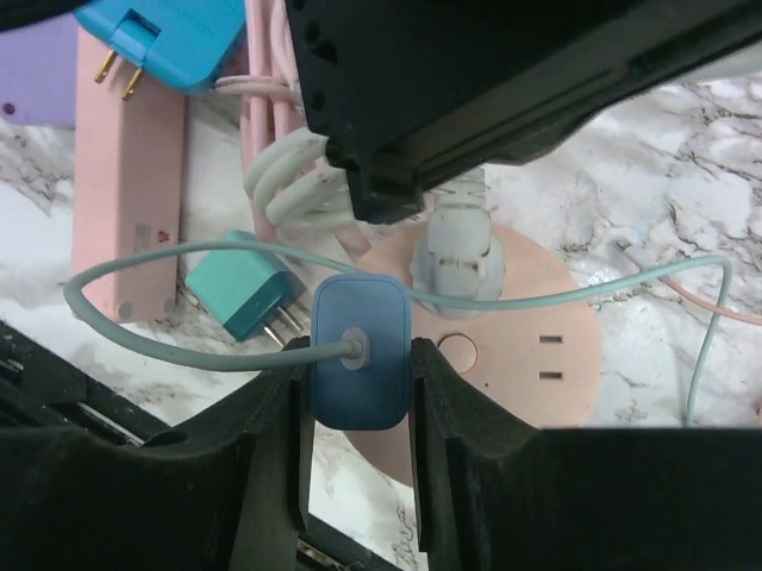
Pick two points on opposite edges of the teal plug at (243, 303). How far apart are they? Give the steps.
Actual size ≈ 4.3 cm
Endpoints: (222, 325), (282, 264)
Apparent size = √((282 − 222)² + (325 − 264)²) = 86 px
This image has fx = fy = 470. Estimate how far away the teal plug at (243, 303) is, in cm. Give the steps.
Distance = focal length × actual size ÷ apparent size = 470 × 4.3 ÷ 86 = 23.5 cm
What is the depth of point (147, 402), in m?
0.271
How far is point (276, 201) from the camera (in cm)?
16.1
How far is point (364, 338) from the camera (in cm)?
12.3
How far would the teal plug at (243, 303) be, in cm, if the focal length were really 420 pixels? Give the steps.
Distance = focal length × actual size ÷ apparent size = 420 × 4.3 ÷ 86 = 21.0 cm
